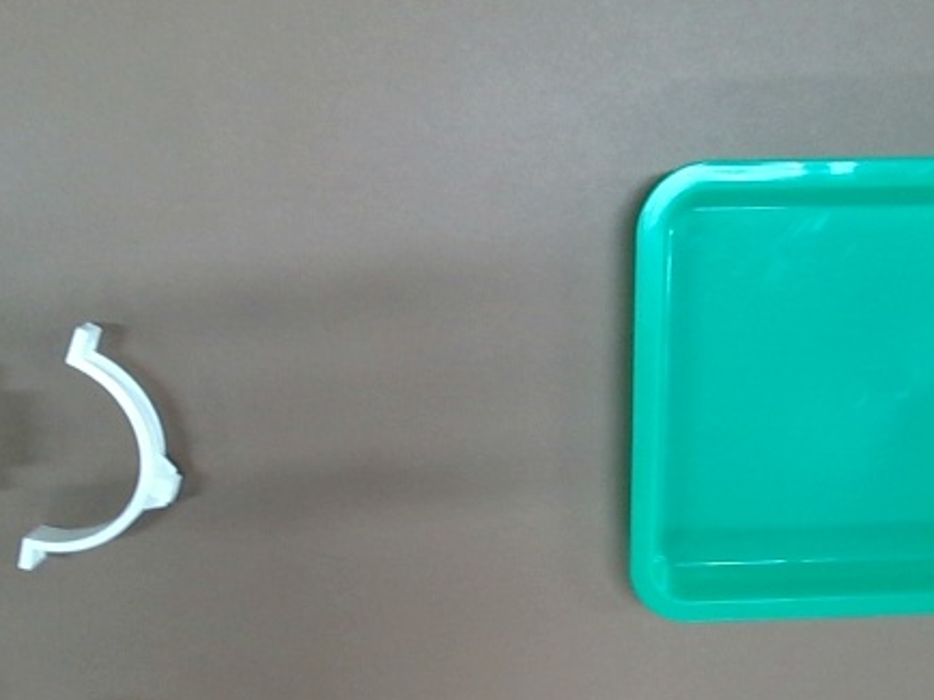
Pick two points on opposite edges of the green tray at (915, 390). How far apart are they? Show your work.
Real size: about 26.2 cm
Edges: (912, 161), (919, 611)
Size in pixels = sqrt((919 - 912)^2 + (611 - 161)^2) = 450 px
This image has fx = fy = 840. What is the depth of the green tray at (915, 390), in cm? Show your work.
Distance from the camera = focal length * real size / size in pixels = 840 * 26.2 / 450 = 48.9 cm
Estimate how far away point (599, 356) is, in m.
0.479
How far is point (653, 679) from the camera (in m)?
0.545
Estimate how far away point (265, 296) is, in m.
0.463
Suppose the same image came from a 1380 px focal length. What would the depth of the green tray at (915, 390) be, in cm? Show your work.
Distance from the camera = focal length * real size / size in pixels = 1380 * 26.2 / 450 = 80.3 cm
